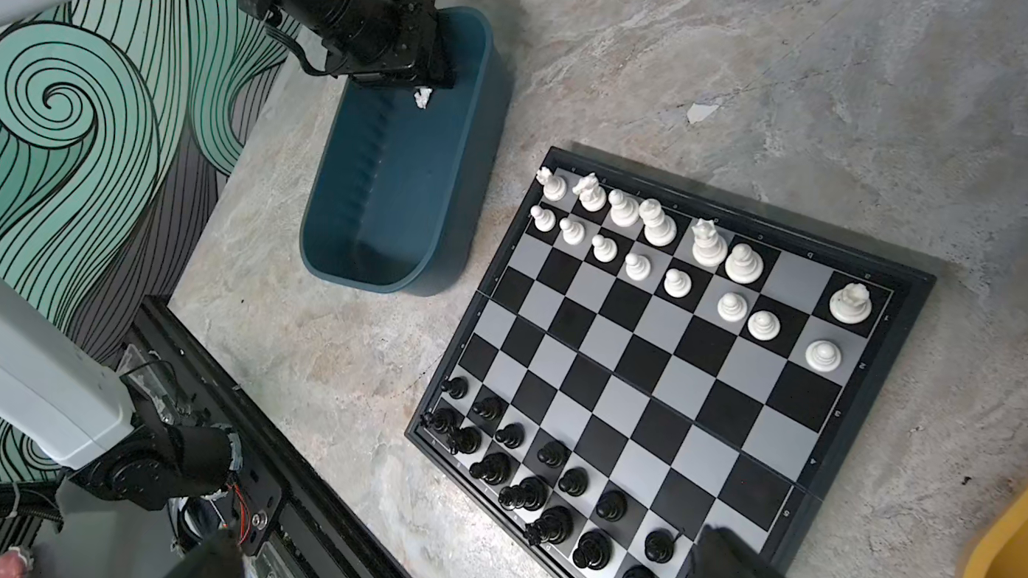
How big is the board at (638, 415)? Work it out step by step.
Actual size ~ 24.9 cm
Edges: (555, 577), (745, 209)
Size in the image = sqrt((745 - 555)**2 + (577 - 209)**2) = 414 px
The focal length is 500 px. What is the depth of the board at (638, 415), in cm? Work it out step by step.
Depth = focal length * actual size / size in the image = 500 * 24.9 / 414 = 30.1 cm
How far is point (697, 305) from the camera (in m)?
0.315
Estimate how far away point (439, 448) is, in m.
0.382
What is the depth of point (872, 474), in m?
0.267
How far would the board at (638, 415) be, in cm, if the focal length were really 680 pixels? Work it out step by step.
Depth = focal length * actual size / size in the image = 680 * 24.9 / 414 = 40.9 cm
